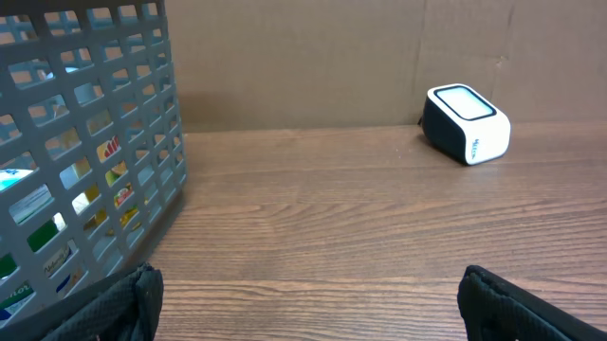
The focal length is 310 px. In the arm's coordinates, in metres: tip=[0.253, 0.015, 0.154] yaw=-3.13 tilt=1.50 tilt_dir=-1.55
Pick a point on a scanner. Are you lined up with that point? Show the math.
Scanner: at (466, 123)
Going straight down, the gripper lands: below the image
Error right in the image ≈ 0.230 m
Error up in the image ≈ 0.358 m
Image right, in the arm's axes = (cos(yaw), sin(yaw)) = (cos(-3.13), sin(-3.13)) = (-1.000, -0.012)
Image up, in the arm's axes = (-sin(yaw), cos(yaw)) = (0.012, -1.000)
Move = error right × image right + error up × image up = 0.230 × (-1.000, -0.012) + 0.358 × (0.012, -1.000) = (-0.226, -0.361) m
New position = tip + move = (0.253, 0.015) + (-0.226, -0.361) = (0.027, -0.346) m
Distance to move = √((-0.226)² + (-0.361)²) = 0.426 m
Lined up (within 0.02 m)? 0.426 ≥ 0.02, so no
